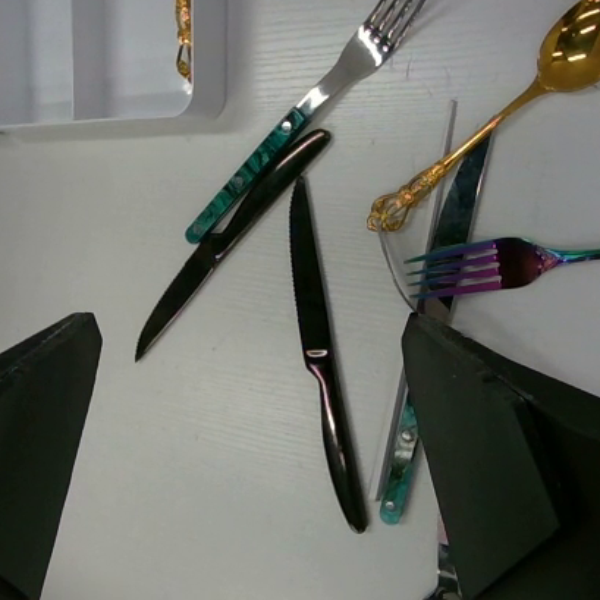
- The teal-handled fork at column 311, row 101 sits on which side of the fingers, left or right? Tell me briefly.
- Going by the photo, right.
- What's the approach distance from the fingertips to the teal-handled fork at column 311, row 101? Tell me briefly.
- It's 8.0 in.
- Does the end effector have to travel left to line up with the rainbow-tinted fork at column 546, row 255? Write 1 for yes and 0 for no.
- 0
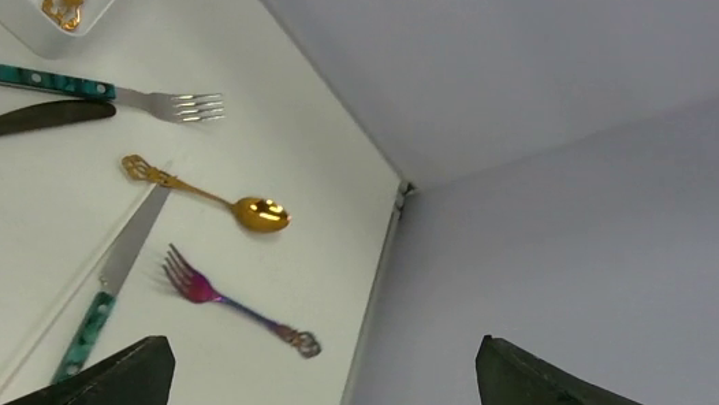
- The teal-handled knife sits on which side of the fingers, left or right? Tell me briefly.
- Going by the photo, left.
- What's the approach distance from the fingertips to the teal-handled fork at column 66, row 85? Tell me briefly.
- It's 10.3 in.
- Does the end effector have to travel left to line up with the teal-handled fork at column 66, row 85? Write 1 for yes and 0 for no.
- 1
